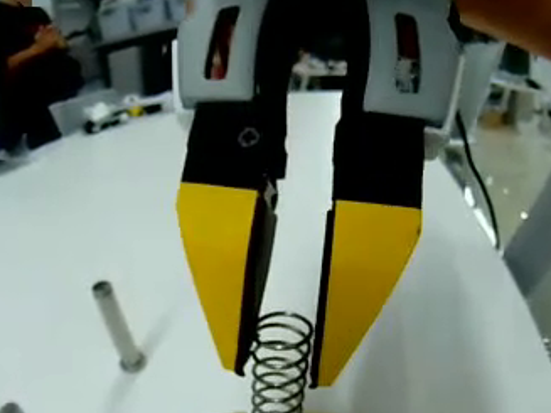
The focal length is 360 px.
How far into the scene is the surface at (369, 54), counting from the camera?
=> It's about 8.5 cm away.
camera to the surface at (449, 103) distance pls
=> The depth is 8.1 cm.
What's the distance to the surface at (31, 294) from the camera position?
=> I'd say 25.2 cm.
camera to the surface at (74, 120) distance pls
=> Approximately 121.3 cm.
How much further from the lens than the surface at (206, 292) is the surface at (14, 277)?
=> Something like 19.4 cm.
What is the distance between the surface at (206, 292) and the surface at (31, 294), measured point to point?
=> ~26.3 cm
